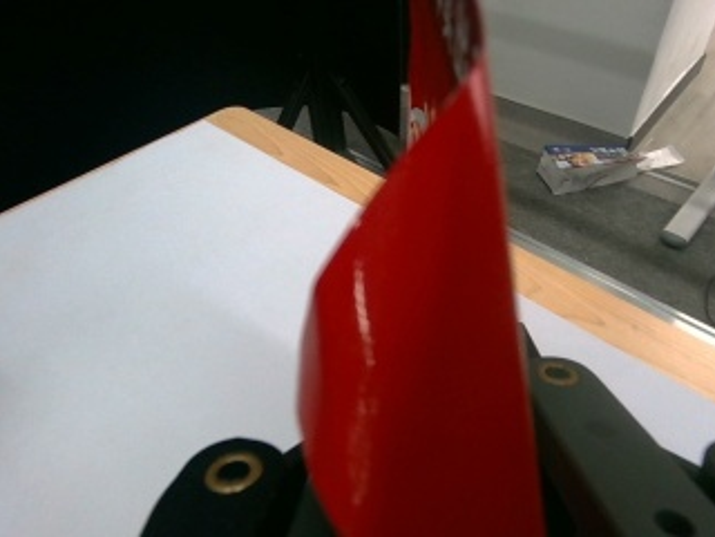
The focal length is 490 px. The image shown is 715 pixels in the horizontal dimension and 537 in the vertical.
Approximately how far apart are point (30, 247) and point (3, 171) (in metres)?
0.481

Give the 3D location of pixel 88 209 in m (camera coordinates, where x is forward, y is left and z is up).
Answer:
(0.482, 0.254, 0.056)

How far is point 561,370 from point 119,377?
33.9cm

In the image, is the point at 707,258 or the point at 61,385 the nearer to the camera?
the point at 61,385

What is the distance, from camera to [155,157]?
53.5cm

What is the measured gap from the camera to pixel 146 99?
967 mm

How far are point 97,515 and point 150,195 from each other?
0.296 meters

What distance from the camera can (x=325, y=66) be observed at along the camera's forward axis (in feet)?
4.817

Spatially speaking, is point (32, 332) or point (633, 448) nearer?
point (633, 448)

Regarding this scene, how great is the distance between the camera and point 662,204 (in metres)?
1.311

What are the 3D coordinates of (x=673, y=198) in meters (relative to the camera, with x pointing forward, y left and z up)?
(1.326, -0.916, 0.204)

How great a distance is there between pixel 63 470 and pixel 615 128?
1.594 meters

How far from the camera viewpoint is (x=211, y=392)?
0.331 m

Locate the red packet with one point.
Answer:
[418,336]

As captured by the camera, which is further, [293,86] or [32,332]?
[293,86]

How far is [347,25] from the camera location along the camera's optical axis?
1.376 meters

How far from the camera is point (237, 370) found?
34.0 cm

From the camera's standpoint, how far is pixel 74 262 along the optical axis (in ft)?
1.414
